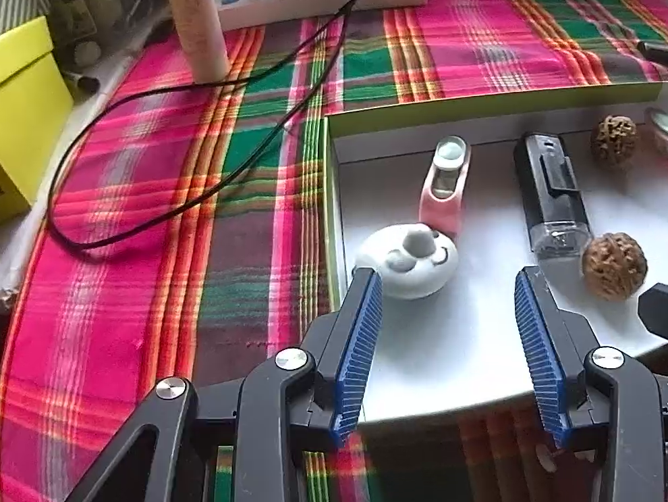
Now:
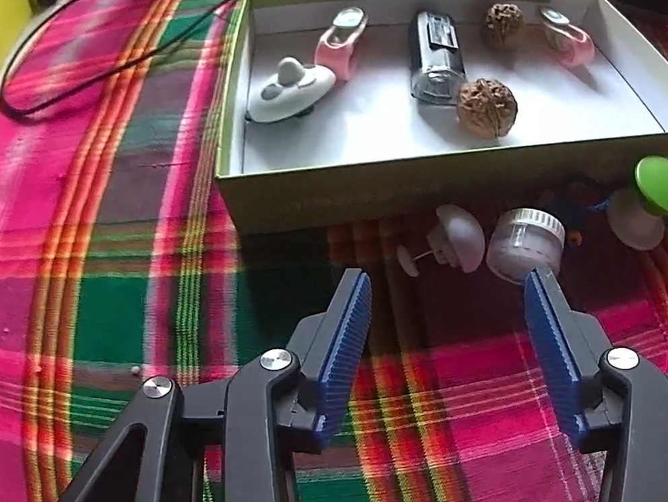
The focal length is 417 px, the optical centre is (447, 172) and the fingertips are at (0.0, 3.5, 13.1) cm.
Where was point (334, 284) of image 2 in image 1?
[472, 479]
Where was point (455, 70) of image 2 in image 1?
[579, 223]
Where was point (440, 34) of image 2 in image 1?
[557, 170]
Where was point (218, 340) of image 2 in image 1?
out of view
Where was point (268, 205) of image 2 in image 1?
[404, 428]
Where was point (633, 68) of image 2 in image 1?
out of view
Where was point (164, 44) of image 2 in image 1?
[232, 172]
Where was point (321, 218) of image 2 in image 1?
[454, 419]
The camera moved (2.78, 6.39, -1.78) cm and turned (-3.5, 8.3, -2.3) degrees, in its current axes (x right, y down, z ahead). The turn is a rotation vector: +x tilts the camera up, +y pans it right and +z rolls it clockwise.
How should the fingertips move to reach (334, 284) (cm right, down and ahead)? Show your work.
In image 1: (472, 479)
Lens distortion: too large to triangulate
Estimated depth ~ 14.4 cm
Right of the camera ~ -4.1 cm
Down from the camera ~ 4.1 cm
From the fingertips = (right, down, depth) - fingertips = (-4.1, 4.1, 14.4) - (0.0, 3.5, 13.1) = (-4.1, 0.6, 1.3) cm
Between the fingers? maybe
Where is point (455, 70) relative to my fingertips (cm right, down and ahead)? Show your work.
In image 1: (579, 223)
Lens distortion: small
With the camera's turn undone = (579, 223) rotated by (3.5, -8.3, 2.3) degrees = (513, 200)
Disparity in y = 200 - 70 = 130 px
Pixels from centre = 200 - 172 = 28 px
Depth = (focal length * move down - pixels from centre * move ahead) / disparity = (417 * 6.39 - 28 * (-1.78)) / 130 = (2664.63 - (-49.84)) / 130 = 2714.47 / 130 = 20.9 cm
Right of the camera = (x - centre x) * depth / focal length = (455 - 447) * 20.9 / 417 = 0.4 cm
Down from the camera = (y - centre y) * depth / focal length = (70 - 172) * 20.9 / 417 = -5.1 cm
From the fingertips = (right, down, depth) - fingertips = (0.4, -5.1, 20.9) - (0.0, 3.5, 13.1) = (0.4, -8.6, 7.8) cm
Between the fingers? no
